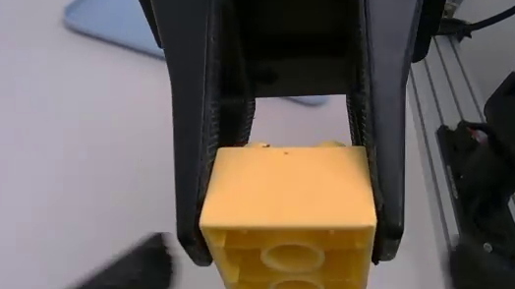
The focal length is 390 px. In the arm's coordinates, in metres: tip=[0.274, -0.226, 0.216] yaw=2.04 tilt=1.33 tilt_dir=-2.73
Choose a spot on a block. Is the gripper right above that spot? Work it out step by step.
Block: pixel (294, 189)
Going straight down, the gripper lands at: (309, 255)
Error right in the image: about -0.011 m
Error up in the image: about -0.006 m, ignoring height (the point only appears above the landing spot because of the viewpoint)
Image right, in the arm's axes = (cos(yaw), sin(yaw)) = (cos(2.04), sin(2.04)) = (-0.452, 0.892)
Image up, in the arm's axes = (-sin(yaw), cos(yaw)) = (-0.892, -0.452)
Move = error right * image right + error up * image up = -0.011 * (-0.452, 0.892) + (-0.006) * (-0.892, -0.452) = (0.010, -0.007) m
New position = tip + move = (0.274, -0.226) + (0.010, -0.007) = (0.284, -0.233) m
Distance to move = sqrt(0.010^2 + (-0.007)^2) = 0.012 m
Lined up (within 0.02 m)? 0.012 < 0.02, so yes
